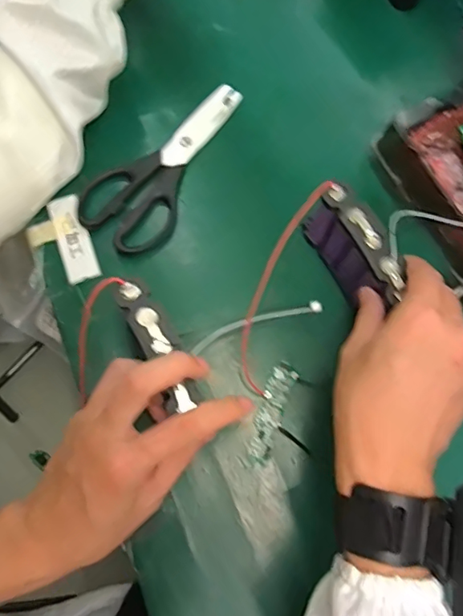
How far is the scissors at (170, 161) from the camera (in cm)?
46.9
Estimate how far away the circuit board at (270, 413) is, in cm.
39.7
